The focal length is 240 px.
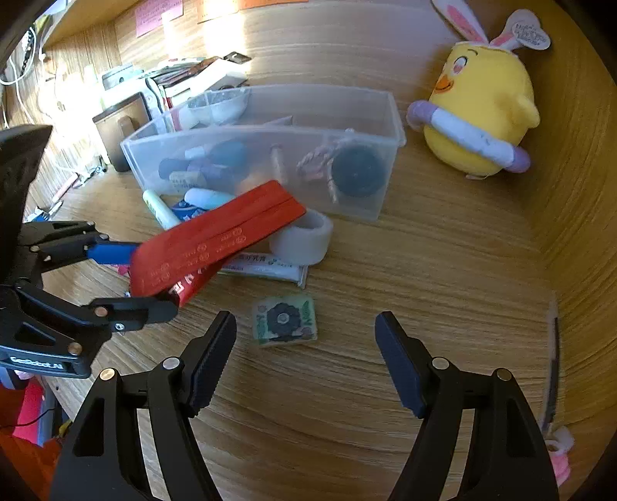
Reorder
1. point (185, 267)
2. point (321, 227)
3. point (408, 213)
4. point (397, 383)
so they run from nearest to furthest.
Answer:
1. point (397, 383)
2. point (185, 267)
3. point (321, 227)
4. point (408, 213)

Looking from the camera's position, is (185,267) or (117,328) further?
(185,267)

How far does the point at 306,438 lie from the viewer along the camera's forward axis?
0.095 m

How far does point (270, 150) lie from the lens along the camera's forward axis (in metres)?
0.156

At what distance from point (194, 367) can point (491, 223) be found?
260 mm

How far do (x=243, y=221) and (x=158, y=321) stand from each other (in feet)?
0.266

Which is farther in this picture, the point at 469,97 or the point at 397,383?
the point at 469,97

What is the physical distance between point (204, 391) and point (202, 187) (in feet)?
0.616

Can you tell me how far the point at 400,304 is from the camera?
0.140 m

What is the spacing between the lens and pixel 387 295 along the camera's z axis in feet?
0.476

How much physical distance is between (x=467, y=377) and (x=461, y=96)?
244 millimetres

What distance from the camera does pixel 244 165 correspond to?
0.172 m

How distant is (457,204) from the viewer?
199 millimetres

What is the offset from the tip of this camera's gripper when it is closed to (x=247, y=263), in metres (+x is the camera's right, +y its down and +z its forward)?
(-0.037, -0.032, 0.022)

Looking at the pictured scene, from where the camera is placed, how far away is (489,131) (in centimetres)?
15.2

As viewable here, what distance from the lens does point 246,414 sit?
0.340ft

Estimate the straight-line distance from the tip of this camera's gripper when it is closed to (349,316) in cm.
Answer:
2.8

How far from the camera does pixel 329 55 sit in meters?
0.268

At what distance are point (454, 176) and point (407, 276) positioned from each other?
0.565 feet

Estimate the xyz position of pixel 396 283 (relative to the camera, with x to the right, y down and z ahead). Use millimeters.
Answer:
(62, 18, 150)

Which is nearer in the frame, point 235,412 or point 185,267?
point 235,412

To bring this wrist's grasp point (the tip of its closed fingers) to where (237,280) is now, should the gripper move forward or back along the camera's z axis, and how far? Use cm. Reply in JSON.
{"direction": "forward", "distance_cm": 2.8}

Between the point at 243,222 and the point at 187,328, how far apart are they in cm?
7.7

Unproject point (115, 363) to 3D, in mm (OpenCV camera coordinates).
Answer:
(-132, 75, 116)

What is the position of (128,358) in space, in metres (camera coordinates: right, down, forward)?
(-0.119, 0.070, 0.119)

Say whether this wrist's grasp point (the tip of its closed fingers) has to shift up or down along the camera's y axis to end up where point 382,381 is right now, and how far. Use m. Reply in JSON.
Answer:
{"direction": "down", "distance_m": 0.031}

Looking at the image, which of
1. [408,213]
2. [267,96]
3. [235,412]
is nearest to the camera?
[235,412]
